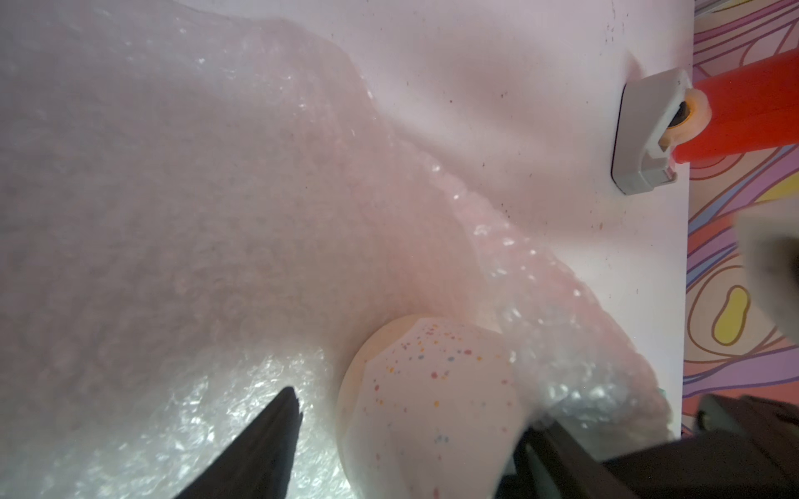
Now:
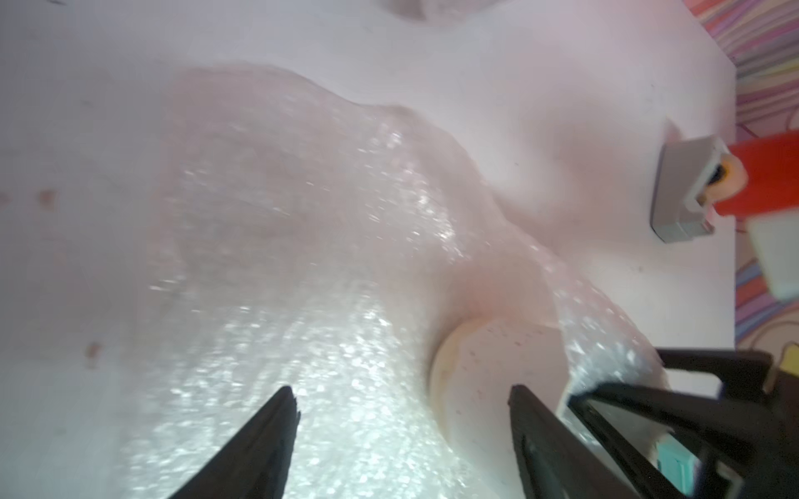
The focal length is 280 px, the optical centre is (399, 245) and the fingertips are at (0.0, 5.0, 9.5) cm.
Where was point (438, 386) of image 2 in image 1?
[339, 427]
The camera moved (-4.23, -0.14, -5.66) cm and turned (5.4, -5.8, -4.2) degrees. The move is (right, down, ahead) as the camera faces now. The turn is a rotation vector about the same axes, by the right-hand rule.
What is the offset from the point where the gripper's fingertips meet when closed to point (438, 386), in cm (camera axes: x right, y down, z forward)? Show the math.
Same point in image 1: (339, 427)
Lens distortion: small
Corrected for the turn = (339, 427) rotated by (-5.4, 5.8, 4.2) degrees = (350, 459)
Disparity in x = 350 − 438 = -88 px
Pixels from centre = 350 − 399 = -49 px
Depth = (focal length × move right − pixels from centre × move ahead) ÷ disparity = (280 × (-4.23) − (-49) × (-5.66)) ÷ (-88) = (-1184.4 − 277.34) ÷ (-88) = -1461.74 ÷ (-88) = 16.6 cm
Right of the camera ≈ 2.3 cm
Down from the camera ≈ 7.8 cm
Offset = (right, down, depth) − fingertips = (2.3, 7.8, 16.6) − (0.0, 5.0, 9.5) = (2.3, 2.8, 7.1) cm
Between the fingers? no
